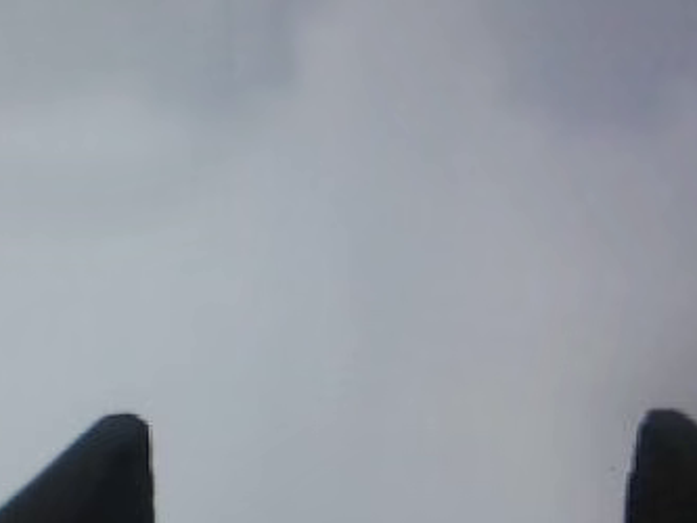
Looking at this photo, what's the depth of the surface at column 222, row 429? I need it in cm. A rough figure will do. Just the number.
Answer:
25
Check: the surface at column 145, row 168 nearer than 37 centimeters to camera?
Answer:
Yes
What distance is the surface at column 74, row 241 from the camera at? I need it in cm. A rough figure will do. Just the number.
Answer:
23
How far from the surface at column 222, row 429 is the surface at column 622, row 116? I need it in cm. A rough figure will do. Just the number.
Answer:
12
Any idea how far the surface at column 145, row 168 is from the surface at column 317, row 34? I need it in cm. A rough figure will do. Just the number.
Answer:
5
Taking 10 centimeters as the threshold, is the surface at column 425, row 134 beyond it from the camera?
Answer:
Yes
